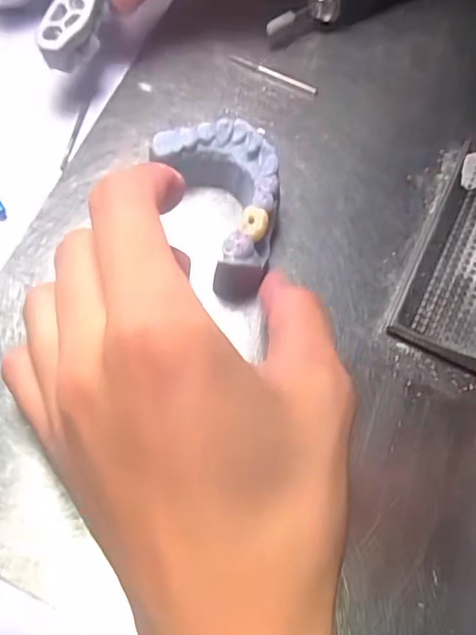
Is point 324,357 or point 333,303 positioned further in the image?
point 333,303

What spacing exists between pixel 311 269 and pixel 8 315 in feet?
0.408

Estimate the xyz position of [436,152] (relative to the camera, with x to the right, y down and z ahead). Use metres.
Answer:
(0.086, -0.068, 0.257)

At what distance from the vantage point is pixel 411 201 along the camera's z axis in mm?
246

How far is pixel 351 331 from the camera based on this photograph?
21.5cm

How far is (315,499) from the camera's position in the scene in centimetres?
12.5

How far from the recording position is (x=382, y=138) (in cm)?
25.8

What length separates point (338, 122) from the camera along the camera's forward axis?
25.7 centimetres

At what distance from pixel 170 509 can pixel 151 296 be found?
2.01 inches

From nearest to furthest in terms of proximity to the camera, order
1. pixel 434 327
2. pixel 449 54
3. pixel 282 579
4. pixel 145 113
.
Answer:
1. pixel 282 579
2. pixel 434 327
3. pixel 145 113
4. pixel 449 54

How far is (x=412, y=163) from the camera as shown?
254mm

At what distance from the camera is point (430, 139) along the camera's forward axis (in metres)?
0.261

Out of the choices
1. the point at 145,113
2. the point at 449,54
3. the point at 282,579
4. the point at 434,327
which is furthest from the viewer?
the point at 449,54

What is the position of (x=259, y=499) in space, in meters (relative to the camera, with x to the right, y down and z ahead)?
(0.005, 0.044, 0.117)

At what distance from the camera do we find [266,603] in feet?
0.367

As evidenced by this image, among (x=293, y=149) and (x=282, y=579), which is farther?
(x=293, y=149)

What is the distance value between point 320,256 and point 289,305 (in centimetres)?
6.0

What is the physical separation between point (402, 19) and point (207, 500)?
0.870 ft

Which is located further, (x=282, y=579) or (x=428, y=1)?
(x=428, y=1)

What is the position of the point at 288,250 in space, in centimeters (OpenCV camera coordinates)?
(2.0, -2.4, 22.6)

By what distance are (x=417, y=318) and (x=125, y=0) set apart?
0.171m

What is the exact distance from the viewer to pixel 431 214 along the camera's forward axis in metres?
0.243
